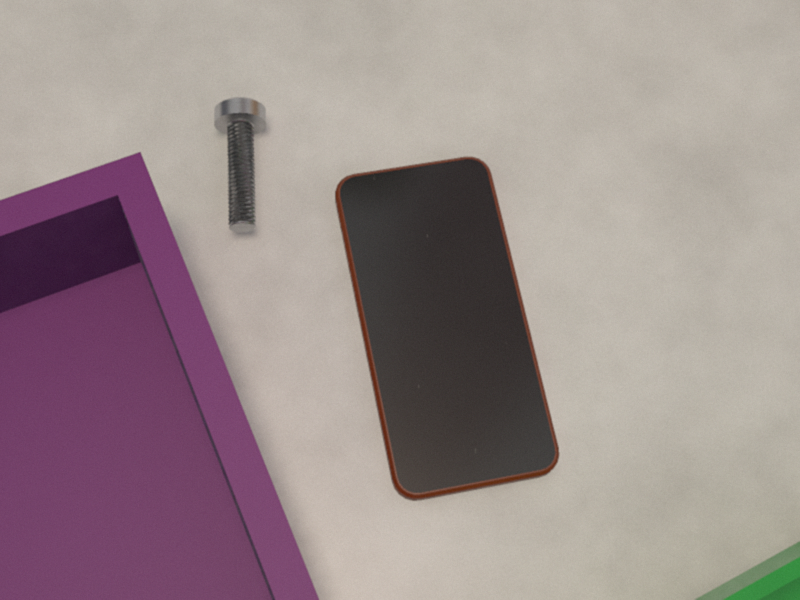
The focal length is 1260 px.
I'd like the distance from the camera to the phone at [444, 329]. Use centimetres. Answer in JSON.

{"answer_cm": 53.3}

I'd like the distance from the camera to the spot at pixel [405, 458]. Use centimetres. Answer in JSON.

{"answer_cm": 51.4}

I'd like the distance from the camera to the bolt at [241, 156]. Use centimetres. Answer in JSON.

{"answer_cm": 54.2}

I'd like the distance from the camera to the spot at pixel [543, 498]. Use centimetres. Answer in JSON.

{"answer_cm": 52.1}

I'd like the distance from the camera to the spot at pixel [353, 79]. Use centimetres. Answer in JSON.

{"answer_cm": 57.7}

